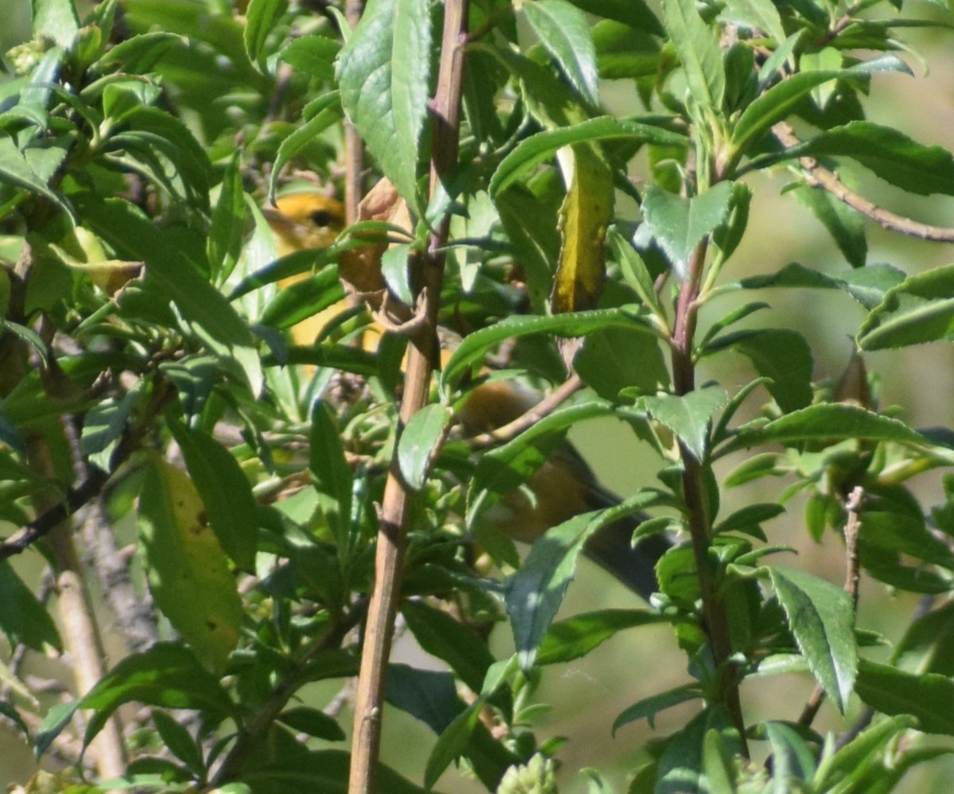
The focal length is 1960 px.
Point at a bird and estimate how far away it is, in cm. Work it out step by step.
Location: (490, 413)
Opposite edges: (275, 201), (655, 591)
Size in the image = √((655 − 275)² + (591 − 201)²) = 545 px
Actual size ≈ 15.0 cm
Distance from the camera = focal length × actual size / size in the image = 1960 × 15.0 / 545 = 53.9 cm
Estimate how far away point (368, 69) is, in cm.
30.7
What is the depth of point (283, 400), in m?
0.387
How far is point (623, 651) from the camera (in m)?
0.777
